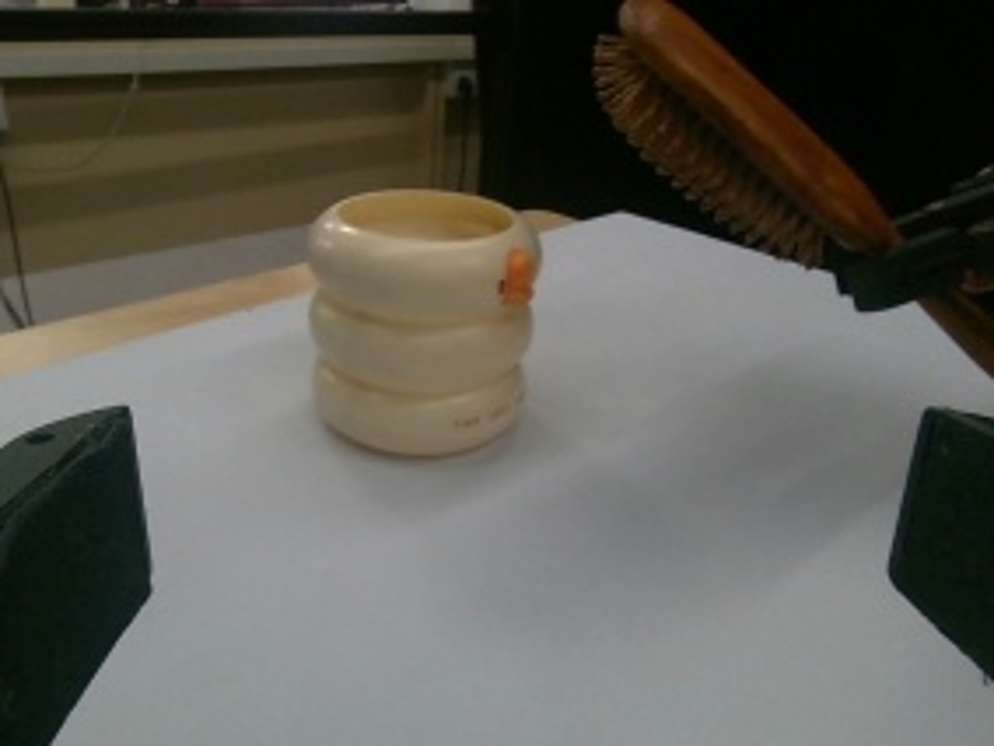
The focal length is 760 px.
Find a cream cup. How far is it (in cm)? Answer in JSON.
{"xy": [425, 320], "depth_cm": 30.9}
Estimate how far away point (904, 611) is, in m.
0.28
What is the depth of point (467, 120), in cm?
191.5
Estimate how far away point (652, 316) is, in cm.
50.5
